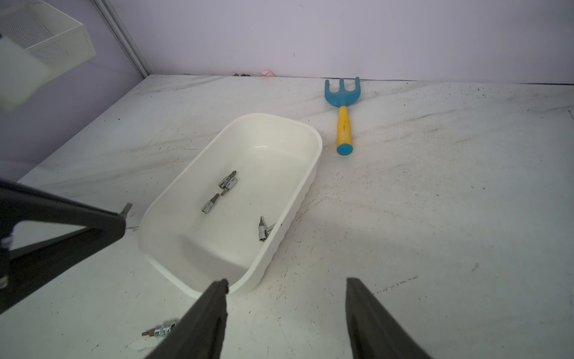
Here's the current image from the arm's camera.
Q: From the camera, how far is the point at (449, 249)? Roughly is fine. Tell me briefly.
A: About 23 centimetres from the camera.
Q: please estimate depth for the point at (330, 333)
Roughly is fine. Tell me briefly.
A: I'd estimate 21 centimetres.
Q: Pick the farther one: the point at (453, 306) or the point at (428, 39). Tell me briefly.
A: The point at (428, 39) is deeper.
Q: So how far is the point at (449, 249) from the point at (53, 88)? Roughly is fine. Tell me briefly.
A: Around 86 centimetres, point to point.
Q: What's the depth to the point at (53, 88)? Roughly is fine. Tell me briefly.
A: 50 centimetres, roughly.
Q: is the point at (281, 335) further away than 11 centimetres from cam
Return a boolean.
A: True
